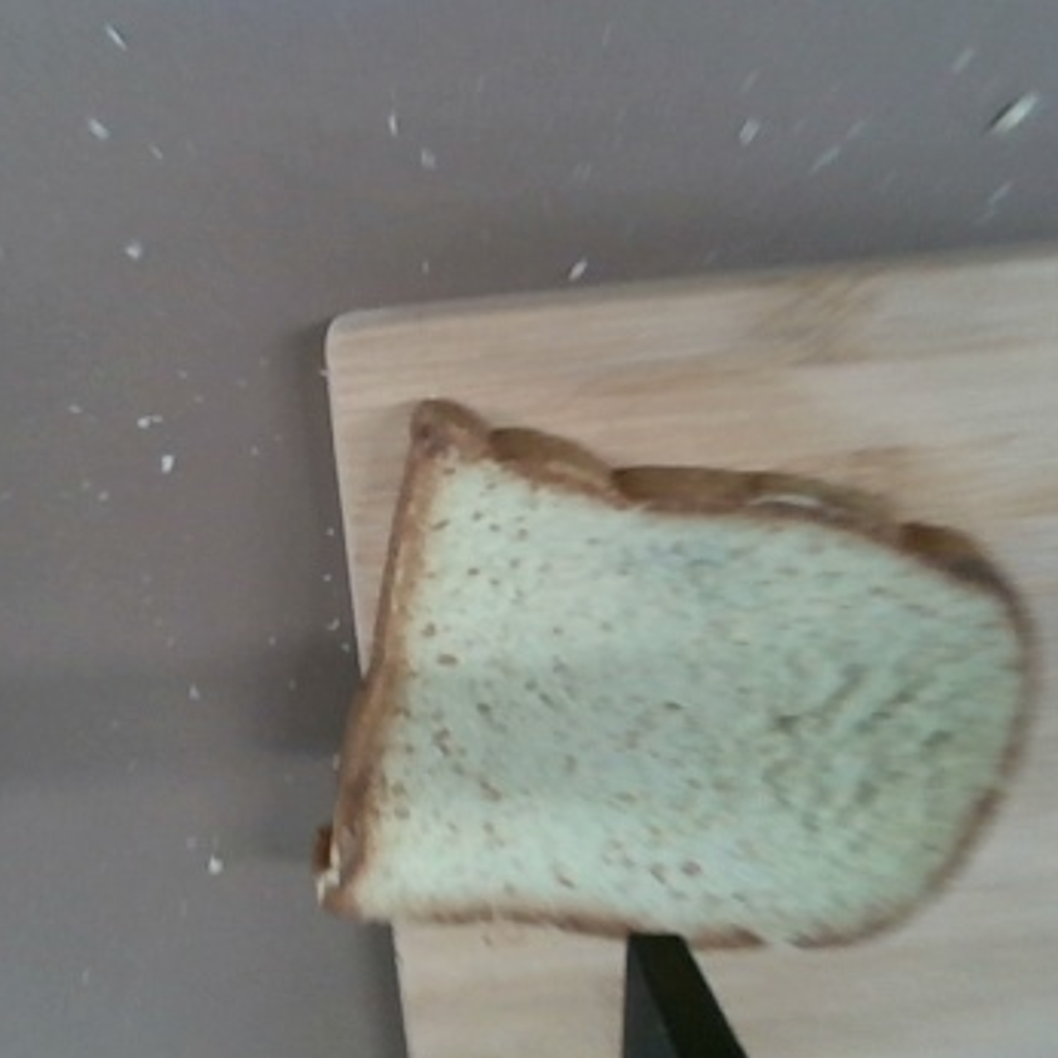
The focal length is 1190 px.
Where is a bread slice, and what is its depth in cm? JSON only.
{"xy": [710, 707], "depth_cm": 24.9}
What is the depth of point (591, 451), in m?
0.244
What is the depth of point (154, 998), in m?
0.310
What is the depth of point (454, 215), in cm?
23.6
